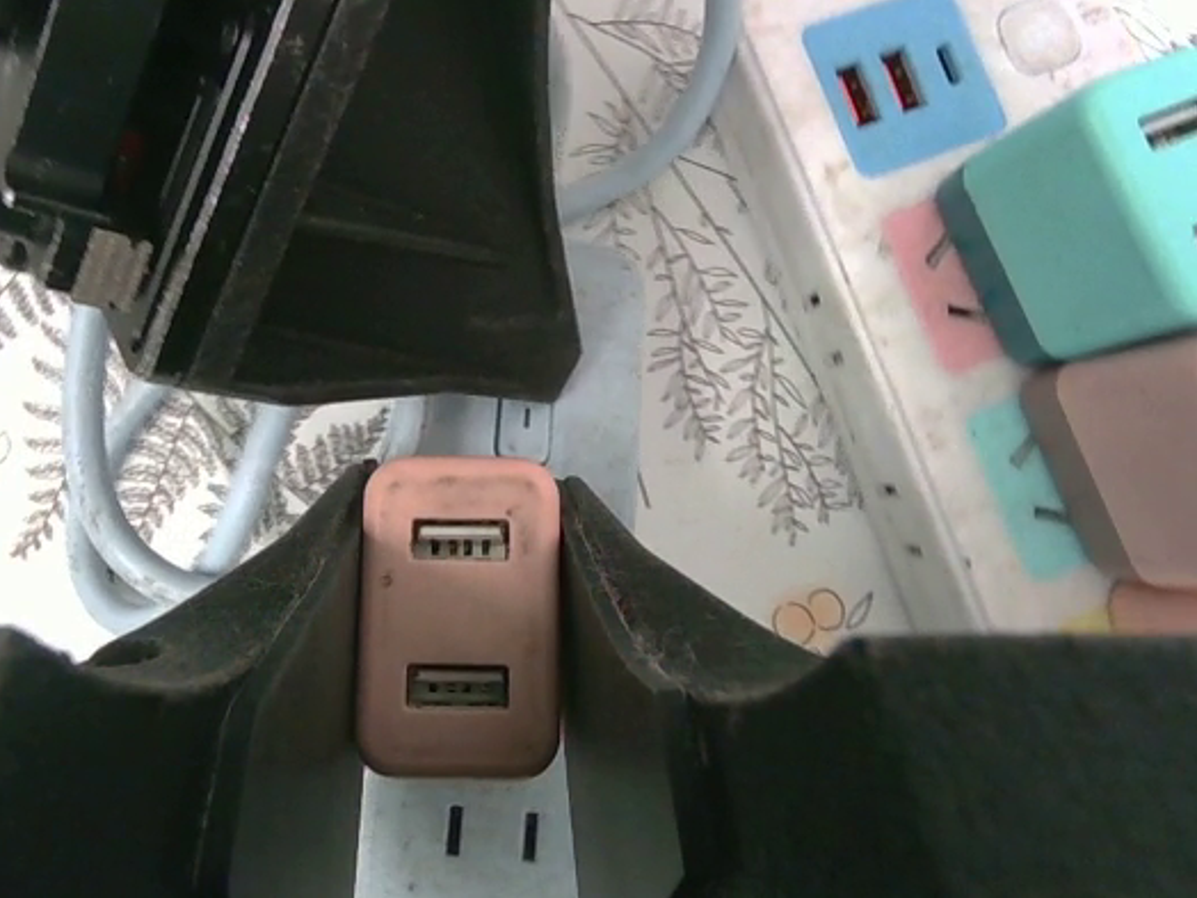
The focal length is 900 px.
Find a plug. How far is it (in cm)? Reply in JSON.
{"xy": [458, 622], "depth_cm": 11.2}
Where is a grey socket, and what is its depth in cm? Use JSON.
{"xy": [492, 874], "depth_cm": 16.5}
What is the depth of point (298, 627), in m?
0.083
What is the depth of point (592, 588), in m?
0.095
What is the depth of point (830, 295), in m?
0.181
